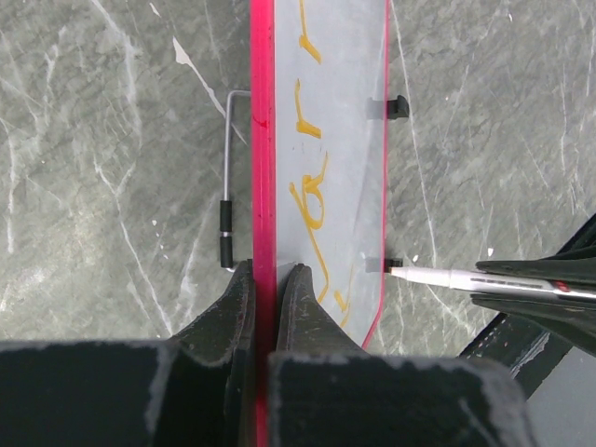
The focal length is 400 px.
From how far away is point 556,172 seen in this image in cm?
49.8

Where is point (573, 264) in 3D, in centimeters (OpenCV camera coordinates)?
(12.1, 1.8, 17.6)

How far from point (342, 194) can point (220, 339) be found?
137 millimetres

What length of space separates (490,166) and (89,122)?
1.333 feet

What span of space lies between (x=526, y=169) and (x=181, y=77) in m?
0.40

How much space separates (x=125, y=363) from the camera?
0.112ft

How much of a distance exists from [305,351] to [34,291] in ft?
0.98

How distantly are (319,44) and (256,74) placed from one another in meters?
0.06

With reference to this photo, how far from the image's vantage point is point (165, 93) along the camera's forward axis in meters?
0.32

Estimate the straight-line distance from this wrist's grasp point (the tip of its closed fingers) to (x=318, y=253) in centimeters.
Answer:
2.6

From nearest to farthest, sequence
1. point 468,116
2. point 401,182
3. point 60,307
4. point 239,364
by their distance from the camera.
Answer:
1. point 239,364
2. point 60,307
3. point 401,182
4. point 468,116

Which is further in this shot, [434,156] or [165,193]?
[434,156]

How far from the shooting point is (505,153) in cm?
46.3

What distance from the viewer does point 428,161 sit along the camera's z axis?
1.388ft

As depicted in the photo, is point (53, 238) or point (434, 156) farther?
point (434, 156)

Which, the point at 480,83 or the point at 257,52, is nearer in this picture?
the point at 257,52

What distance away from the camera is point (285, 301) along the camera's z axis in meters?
0.11

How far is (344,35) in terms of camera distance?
0.671 feet

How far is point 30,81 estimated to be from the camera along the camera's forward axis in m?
0.28

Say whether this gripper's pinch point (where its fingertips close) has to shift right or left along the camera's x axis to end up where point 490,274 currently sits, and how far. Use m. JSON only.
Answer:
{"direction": "right", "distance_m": 0.101}

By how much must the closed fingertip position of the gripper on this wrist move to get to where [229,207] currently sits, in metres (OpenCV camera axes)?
(-0.051, -0.032, 0.193)

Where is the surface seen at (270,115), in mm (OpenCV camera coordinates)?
(-8, -31, 116)

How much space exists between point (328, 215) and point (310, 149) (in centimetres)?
3.8

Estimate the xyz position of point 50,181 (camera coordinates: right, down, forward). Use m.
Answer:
(-0.184, -0.031, 0.295)

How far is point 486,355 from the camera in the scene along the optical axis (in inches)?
18.80

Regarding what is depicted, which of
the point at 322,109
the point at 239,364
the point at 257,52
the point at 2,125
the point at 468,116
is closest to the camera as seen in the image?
the point at 239,364

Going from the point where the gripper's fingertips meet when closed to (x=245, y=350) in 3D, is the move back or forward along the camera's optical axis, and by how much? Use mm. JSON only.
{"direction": "back", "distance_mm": 75}
